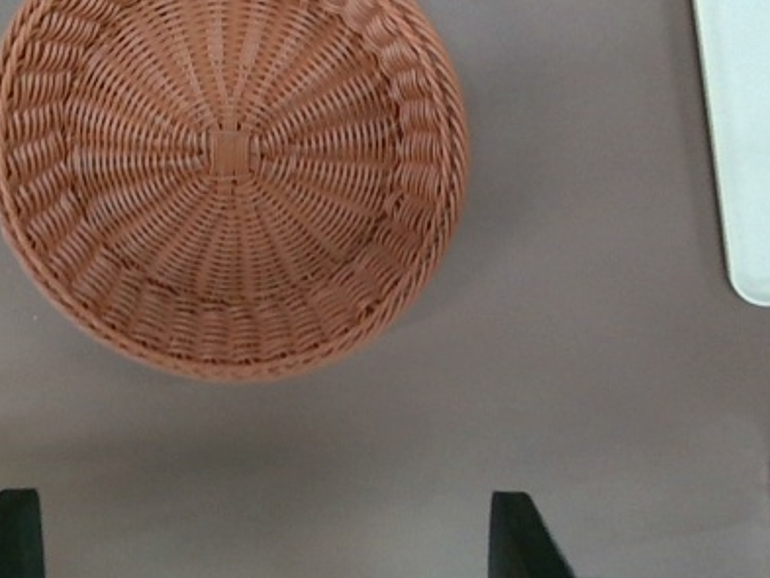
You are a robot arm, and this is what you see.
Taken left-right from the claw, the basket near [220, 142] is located 2 in left.
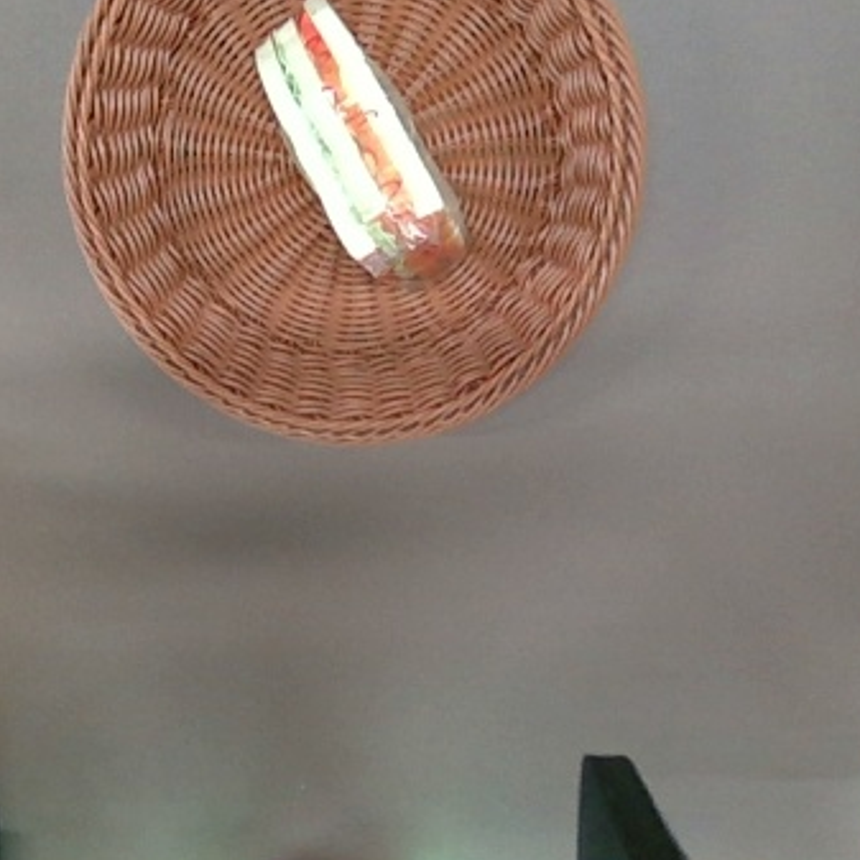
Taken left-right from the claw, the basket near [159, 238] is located 4 in left.
